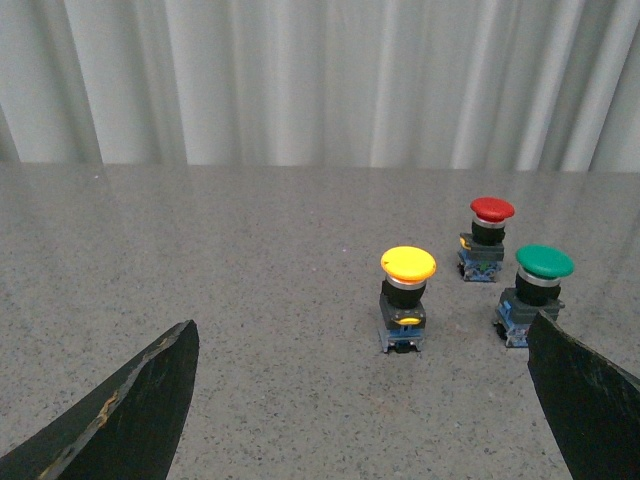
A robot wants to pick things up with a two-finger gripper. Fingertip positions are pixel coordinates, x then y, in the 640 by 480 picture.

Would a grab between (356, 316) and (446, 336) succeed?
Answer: No

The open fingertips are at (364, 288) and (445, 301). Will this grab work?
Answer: Yes

